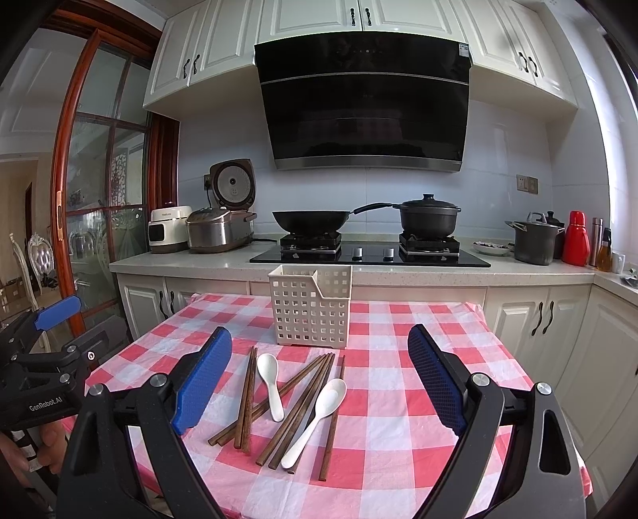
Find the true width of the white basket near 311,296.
14.1 centimeters

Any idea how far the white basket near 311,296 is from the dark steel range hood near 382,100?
88.0 centimeters

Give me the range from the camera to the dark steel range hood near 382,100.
83.3 centimeters

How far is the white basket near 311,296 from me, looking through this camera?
43.1 centimeters

